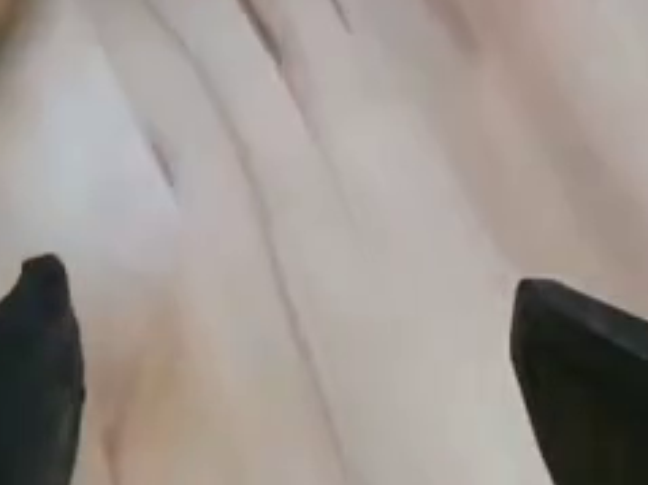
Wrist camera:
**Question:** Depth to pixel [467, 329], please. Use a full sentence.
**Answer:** The depth at pixel [467, 329] is 199 mm.

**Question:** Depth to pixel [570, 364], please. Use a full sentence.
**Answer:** The depth at pixel [570, 364] is 97 mm.

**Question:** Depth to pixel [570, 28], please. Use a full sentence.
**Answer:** The depth at pixel [570, 28] is 215 mm.

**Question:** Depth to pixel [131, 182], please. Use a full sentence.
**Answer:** The depth at pixel [131, 182] is 179 mm.

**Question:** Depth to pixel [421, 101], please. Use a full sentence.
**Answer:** The depth at pixel [421, 101] is 201 mm.

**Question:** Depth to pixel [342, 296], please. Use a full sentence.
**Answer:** The depth at pixel [342, 296] is 191 mm.

